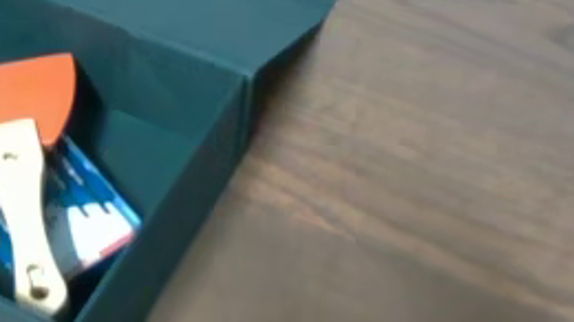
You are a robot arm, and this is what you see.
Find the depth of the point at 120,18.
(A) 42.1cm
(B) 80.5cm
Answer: (A) 42.1cm
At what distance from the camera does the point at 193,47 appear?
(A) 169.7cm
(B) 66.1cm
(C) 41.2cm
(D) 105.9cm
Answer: (C) 41.2cm
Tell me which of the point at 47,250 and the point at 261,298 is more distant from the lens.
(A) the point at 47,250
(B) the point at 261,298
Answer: (B) the point at 261,298
